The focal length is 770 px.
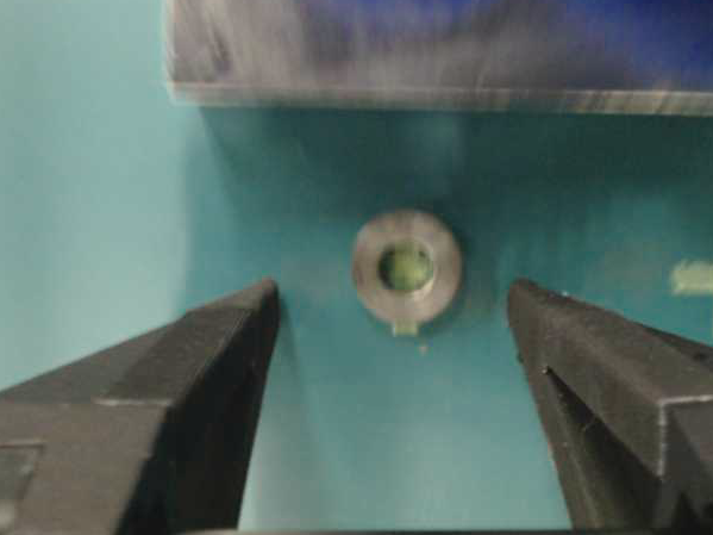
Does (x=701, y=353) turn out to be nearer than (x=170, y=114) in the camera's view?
Yes

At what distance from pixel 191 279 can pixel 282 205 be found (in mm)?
26

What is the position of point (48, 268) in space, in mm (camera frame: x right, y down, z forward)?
(-67, 0, 168)

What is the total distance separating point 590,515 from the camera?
0.119 metres

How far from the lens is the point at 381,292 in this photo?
0.545 ft

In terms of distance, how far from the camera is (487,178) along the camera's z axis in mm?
166

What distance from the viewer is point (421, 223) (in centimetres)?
16.4

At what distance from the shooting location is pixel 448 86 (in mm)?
141

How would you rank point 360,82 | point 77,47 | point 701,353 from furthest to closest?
point 77,47 > point 360,82 > point 701,353

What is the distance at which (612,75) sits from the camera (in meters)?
0.141

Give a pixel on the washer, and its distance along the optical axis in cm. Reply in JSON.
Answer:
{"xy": [405, 269], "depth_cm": 16.7}

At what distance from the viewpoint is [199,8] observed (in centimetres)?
13.8

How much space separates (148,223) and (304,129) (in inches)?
1.55

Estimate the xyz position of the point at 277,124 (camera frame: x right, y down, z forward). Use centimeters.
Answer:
(-1.7, -3.0, 16.4)

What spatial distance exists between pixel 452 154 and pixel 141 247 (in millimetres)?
70

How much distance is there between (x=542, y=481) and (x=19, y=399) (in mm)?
126

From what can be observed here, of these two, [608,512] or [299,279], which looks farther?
[299,279]

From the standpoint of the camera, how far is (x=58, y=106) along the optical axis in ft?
0.535
